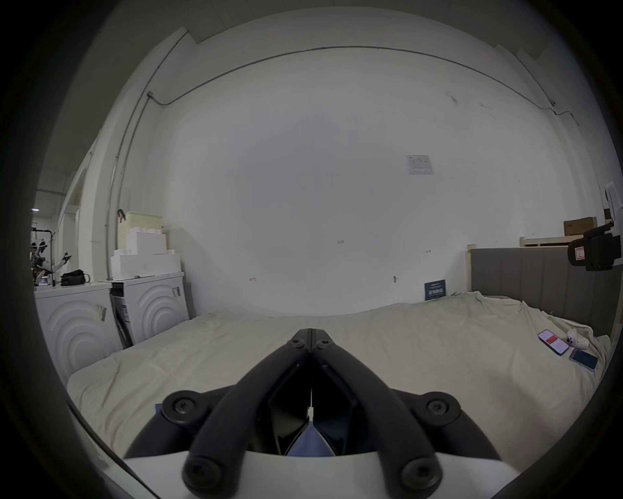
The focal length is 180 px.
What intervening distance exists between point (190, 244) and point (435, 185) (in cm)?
198.2

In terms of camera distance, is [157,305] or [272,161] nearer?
[157,305]

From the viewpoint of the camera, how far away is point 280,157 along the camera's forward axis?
122.9 cm

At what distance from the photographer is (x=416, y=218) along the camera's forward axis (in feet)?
3.654

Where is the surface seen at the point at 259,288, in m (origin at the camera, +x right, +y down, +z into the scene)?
(-0.373, 0.268, 1.244)

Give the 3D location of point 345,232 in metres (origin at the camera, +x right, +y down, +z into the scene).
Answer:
(0.217, -0.115, 1.174)

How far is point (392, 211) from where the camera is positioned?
1.137 meters

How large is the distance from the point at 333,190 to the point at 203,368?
1199mm

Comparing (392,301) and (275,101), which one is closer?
(392,301)

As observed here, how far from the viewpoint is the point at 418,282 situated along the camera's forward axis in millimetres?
1105

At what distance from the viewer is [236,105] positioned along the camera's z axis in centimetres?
129.1

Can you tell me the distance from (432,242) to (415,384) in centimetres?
100.5

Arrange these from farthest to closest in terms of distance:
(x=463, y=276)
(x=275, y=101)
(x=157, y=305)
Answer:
(x=275, y=101) > (x=463, y=276) > (x=157, y=305)

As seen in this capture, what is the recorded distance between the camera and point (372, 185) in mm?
1153

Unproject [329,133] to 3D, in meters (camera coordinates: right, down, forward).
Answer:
(0.129, -0.864, 1.186)

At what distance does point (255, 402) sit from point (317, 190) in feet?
4.061

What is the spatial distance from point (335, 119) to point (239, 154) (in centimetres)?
79.7

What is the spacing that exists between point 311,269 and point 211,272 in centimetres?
79.1

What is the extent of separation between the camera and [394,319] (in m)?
0.859

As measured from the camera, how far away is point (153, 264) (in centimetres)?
96.4

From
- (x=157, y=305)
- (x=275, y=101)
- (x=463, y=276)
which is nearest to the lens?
(x=157, y=305)

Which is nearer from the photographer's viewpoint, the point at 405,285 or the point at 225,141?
the point at 405,285

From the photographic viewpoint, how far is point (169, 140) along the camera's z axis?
1405mm
